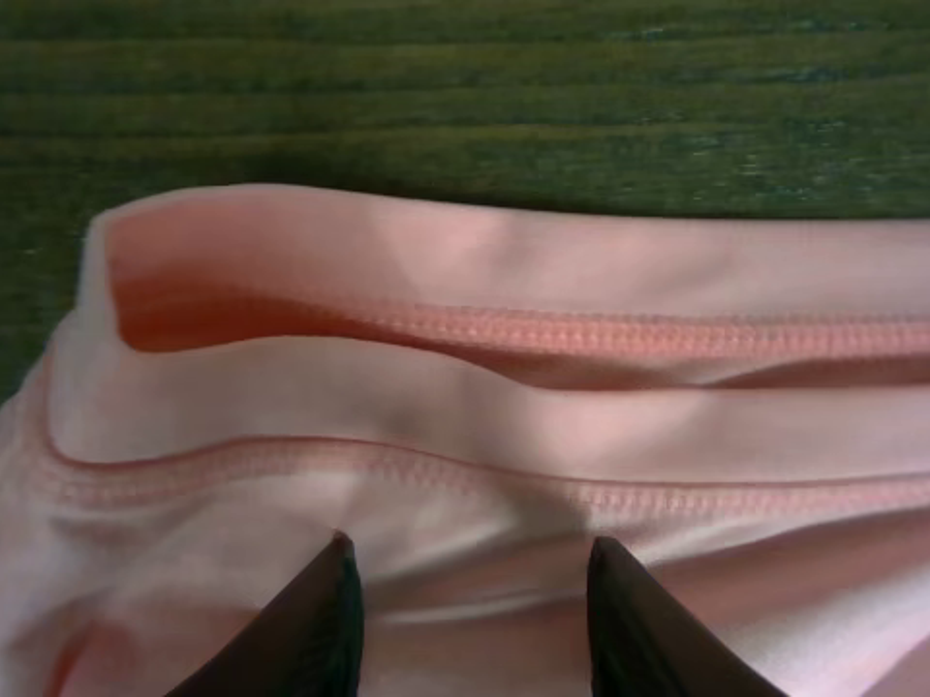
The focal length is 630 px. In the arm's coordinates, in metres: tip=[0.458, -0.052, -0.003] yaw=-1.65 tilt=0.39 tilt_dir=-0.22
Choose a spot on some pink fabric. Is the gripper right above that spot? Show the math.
Pink fabric: pixel (469, 384)
Where the gripper would land: (472, 572)
Gap right in the picture ≈ -0.001 m
Gap up in the picture ≈ 0.029 m
Picture right, in the arm's axes = (cos(yaw), sin(yaw)) = (cos(-1.65), sin(-1.65)) = (-0.079, -0.997)
Picture up, in the arm's axes = (-sin(yaw), cos(yaw)) = (0.997, -0.079)
Move = gap right · picture right + gap up · picture up = -0.001 · (-0.079, -0.997) + 0.029 · (0.997, -0.079) = (0.029, -0.001) m
Goal = tip + move = (0.458, -0.052) + (0.029, -0.001) = (0.487, -0.053) m
Length of the move = √(0.029² + (-0.001)²) = 0.029 m
Lined up (within 0.02 m)? 0.029 ≥ 0.02, so no
